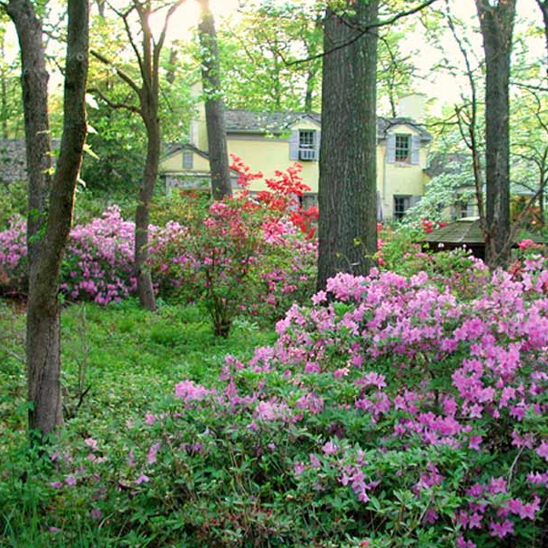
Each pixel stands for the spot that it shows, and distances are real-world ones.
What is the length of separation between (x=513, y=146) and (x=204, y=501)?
16.5 meters

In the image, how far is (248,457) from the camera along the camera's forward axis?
257 centimetres

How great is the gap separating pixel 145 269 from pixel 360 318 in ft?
22.1

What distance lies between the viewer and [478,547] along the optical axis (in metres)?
2.34

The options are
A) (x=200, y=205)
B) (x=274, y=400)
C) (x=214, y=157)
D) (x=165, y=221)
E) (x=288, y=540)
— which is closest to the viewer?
(x=288, y=540)

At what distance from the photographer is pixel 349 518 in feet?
7.58

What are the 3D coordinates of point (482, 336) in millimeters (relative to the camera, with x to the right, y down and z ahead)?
(803, 240, 2762)

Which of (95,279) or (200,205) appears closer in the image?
(200,205)

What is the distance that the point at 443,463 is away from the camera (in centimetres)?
240

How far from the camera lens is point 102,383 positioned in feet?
18.1

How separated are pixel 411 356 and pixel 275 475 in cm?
75

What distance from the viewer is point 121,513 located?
8.90 ft

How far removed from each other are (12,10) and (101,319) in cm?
533

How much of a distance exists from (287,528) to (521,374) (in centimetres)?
107

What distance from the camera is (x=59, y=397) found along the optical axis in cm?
366

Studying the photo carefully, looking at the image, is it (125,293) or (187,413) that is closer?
(187,413)

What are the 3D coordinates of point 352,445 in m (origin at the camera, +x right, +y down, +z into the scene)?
(0.29, 0.64, 2.66)

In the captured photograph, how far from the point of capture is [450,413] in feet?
8.60

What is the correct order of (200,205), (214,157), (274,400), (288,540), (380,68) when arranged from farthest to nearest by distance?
(380,68)
(214,157)
(200,205)
(274,400)
(288,540)

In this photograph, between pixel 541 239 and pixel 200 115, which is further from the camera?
pixel 200 115

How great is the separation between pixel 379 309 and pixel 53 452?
1492mm

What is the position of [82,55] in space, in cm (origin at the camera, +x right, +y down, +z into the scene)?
(-82, -94, 310)

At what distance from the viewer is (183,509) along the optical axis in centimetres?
242
